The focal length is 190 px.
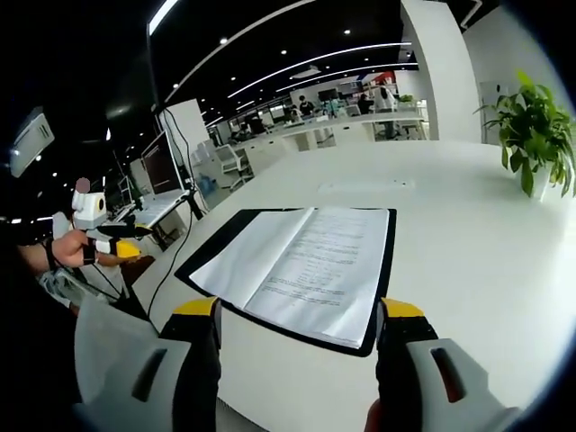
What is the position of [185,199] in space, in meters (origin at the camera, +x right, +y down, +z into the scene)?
(-0.387, -0.073, 0.591)

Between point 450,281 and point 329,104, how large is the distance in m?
5.80

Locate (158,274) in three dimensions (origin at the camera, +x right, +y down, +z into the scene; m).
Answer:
(-0.403, 0.162, 0.439)

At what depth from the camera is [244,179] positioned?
11.159 ft

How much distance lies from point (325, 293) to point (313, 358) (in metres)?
0.10

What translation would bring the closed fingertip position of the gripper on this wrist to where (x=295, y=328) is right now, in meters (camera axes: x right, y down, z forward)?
(-0.004, 0.080, 0.096)

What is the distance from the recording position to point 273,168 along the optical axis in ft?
3.34

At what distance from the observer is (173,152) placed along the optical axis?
530 mm

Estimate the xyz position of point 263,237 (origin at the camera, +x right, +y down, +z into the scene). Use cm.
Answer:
(-7.6, 4.0, 44.4)

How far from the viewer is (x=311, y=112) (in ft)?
16.25

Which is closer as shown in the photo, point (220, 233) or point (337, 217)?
point (337, 217)

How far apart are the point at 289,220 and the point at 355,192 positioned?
201 millimetres

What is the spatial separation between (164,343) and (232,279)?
311 mm

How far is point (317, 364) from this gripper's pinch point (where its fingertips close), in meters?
0.12

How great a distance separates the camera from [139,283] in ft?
1.40

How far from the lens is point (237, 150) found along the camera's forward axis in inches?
126.41

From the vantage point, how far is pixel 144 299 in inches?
14.08

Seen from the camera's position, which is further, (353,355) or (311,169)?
(311,169)

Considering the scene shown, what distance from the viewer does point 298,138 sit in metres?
2.99

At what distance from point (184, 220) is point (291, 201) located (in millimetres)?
1970

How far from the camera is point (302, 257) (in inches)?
13.13

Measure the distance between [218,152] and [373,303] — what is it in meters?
3.62

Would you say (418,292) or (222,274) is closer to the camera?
(418,292)

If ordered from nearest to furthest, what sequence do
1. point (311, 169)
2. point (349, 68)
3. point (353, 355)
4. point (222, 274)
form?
point (353, 355)
point (222, 274)
point (311, 169)
point (349, 68)

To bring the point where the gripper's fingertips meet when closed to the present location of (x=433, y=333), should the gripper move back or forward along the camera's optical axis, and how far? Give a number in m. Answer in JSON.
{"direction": "back", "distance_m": 0.076}

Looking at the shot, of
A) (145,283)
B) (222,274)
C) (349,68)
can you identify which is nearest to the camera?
(222,274)

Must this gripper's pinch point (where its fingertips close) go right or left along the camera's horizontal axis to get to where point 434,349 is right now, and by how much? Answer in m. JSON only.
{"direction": "right", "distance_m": 0.043}
